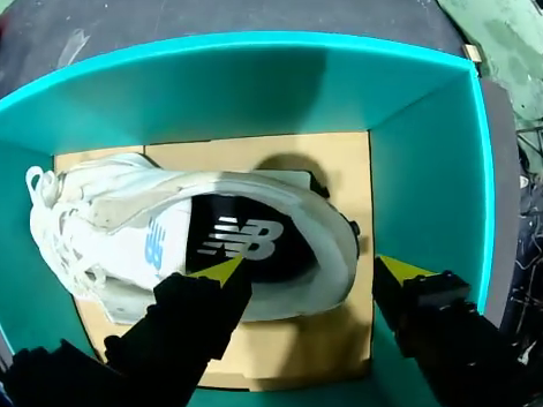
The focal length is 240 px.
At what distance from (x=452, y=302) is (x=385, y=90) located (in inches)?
4.27

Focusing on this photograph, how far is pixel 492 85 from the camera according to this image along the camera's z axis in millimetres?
212

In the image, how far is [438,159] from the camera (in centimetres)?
11.3

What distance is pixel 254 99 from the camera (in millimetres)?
123

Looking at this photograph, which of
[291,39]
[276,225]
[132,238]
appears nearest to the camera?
[291,39]

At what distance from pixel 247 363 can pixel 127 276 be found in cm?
17.4

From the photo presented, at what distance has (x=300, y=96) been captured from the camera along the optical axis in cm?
12.1

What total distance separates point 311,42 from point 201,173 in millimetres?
85

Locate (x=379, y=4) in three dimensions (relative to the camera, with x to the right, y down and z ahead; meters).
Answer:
(0.569, -1.115, 0.931)

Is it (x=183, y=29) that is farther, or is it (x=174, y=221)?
(x=183, y=29)

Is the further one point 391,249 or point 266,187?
point 391,249

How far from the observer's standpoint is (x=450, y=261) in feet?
0.356

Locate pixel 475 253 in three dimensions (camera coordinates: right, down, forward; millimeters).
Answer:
(98, 29, 88)

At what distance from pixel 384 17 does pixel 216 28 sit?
2.968ft

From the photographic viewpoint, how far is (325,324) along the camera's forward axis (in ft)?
0.723

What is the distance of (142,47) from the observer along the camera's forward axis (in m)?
0.072

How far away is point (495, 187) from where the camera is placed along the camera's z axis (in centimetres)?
22.4
